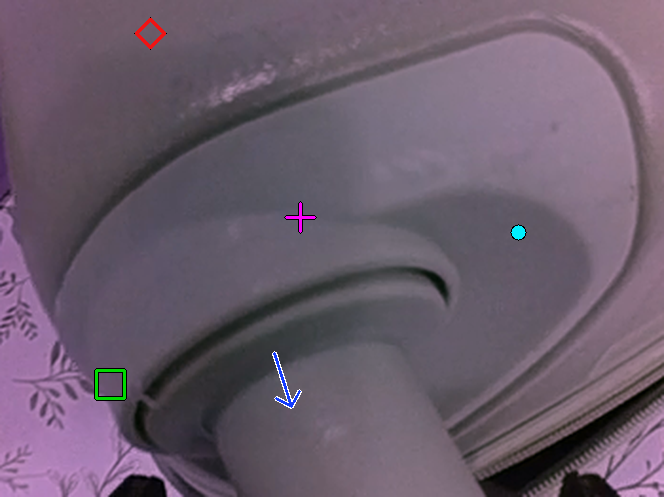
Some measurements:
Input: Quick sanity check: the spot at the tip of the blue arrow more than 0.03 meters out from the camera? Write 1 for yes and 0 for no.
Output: 1
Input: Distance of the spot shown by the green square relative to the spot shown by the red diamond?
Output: The distance is about 0.040 meters.
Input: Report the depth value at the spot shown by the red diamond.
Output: 0.070 meters from the camera.
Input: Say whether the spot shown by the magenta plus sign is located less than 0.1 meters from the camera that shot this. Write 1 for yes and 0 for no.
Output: 1
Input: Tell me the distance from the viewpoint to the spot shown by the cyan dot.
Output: 0.078 meters, roughly.
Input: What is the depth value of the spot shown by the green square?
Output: Depth: 0.066 meters.
